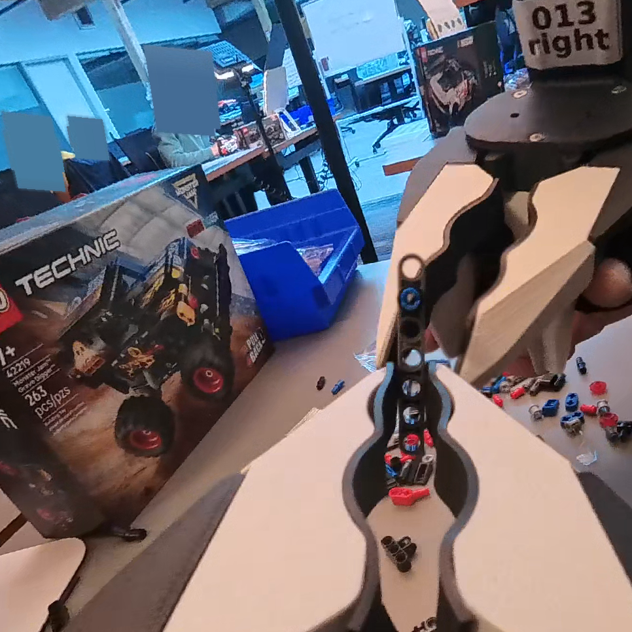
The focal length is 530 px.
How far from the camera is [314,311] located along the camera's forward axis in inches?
23.01

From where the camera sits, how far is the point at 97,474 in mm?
380

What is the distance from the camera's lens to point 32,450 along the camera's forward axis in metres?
0.361

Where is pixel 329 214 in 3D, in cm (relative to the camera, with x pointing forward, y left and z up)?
(74.2, -2.6, 12.6)

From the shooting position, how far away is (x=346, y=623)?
0.206 feet

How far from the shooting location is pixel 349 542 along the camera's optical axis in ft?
0.248

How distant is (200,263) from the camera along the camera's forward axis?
0.503 m

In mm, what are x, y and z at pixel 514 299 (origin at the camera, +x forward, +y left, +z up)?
(152, -59, 5)

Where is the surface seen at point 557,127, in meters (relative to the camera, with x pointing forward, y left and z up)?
(0.206, -0.093, 0.070)

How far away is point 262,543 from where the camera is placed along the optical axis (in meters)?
0.078

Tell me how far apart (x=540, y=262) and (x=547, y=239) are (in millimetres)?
11

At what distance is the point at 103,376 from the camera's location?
397mm

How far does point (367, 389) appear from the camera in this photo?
118mm
